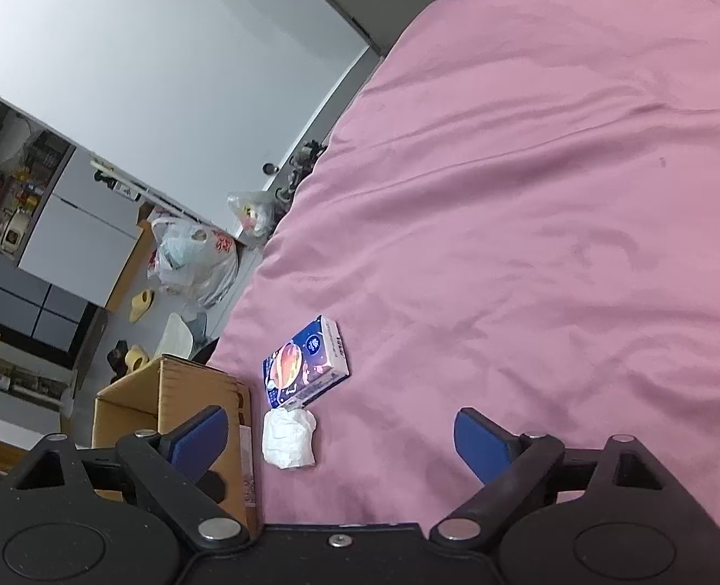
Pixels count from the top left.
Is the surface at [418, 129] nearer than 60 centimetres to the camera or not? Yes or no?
Yes
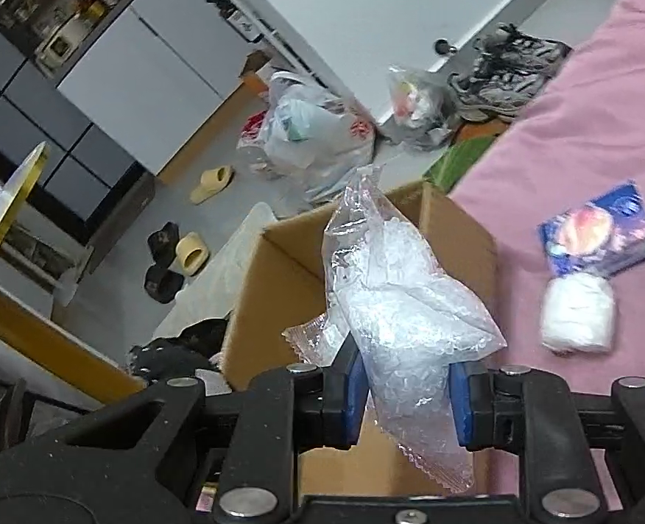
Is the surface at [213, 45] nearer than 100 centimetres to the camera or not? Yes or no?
No
